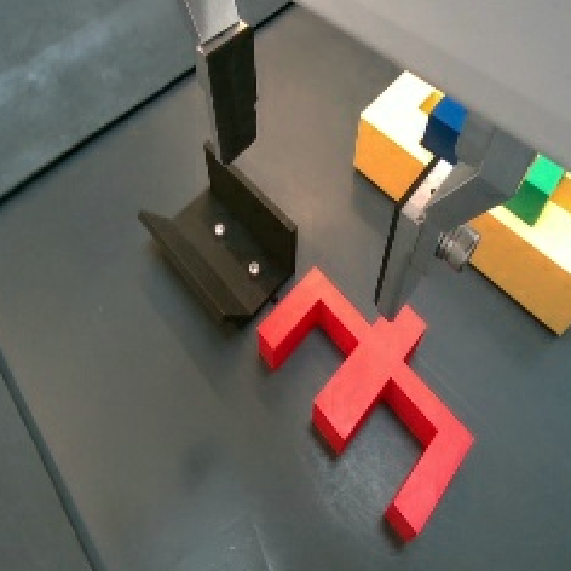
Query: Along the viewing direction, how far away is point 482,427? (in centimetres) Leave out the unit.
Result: 29.3
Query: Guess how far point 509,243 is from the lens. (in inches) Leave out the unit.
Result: 12.5
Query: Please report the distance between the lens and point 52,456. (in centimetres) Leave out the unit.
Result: 28.7
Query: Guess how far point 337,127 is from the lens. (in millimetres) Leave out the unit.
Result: 446
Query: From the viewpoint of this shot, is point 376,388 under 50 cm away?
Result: yes
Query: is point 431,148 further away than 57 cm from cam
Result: no
